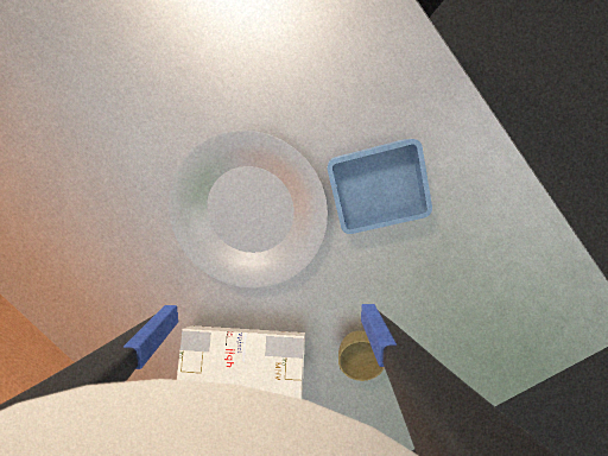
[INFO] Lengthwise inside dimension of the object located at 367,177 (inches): 4
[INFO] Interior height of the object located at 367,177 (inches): 1
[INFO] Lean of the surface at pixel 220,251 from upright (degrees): 68
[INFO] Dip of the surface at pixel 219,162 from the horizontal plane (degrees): 23
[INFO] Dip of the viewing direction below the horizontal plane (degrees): 74
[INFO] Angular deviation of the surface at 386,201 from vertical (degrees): 90
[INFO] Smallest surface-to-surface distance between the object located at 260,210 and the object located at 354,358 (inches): 5
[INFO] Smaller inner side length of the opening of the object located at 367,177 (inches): 3
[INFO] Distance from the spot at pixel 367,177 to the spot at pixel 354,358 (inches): 10
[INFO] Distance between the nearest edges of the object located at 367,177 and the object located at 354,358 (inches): 6
